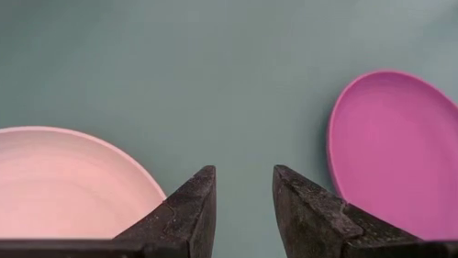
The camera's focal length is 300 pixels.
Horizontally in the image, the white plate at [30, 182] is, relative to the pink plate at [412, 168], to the left.
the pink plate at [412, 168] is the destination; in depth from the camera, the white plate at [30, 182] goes farther
